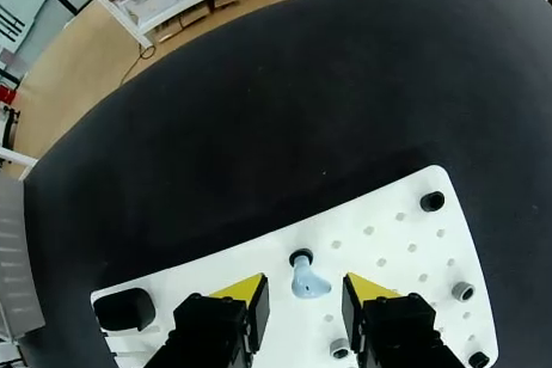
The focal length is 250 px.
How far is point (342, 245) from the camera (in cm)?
13.8
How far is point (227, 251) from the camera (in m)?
0.141
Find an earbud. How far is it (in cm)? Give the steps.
Location: (308, 284)
Edges: (292, 290), (315, 272)
Span in pixels = √((315 − 292)² + (290 − 272)²) = 29 px
Real span ≈ 1.3 cm
Distance = focal length × real span ÷ span in pixels = 250 × 1.3 ÷ 29 = 11.2 cm
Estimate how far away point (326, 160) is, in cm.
15.4
